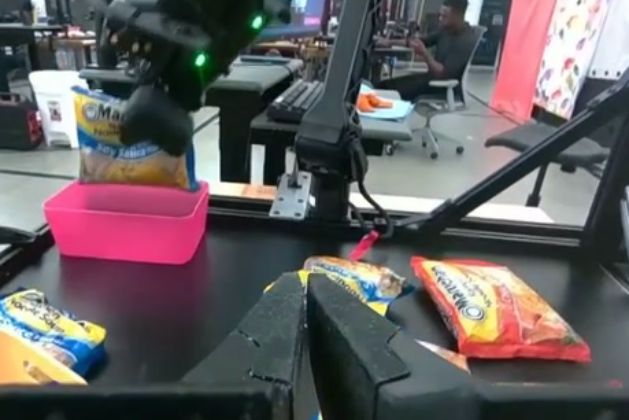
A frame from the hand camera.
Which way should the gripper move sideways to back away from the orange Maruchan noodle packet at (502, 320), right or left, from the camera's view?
left
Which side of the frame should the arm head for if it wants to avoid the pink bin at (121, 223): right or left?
right
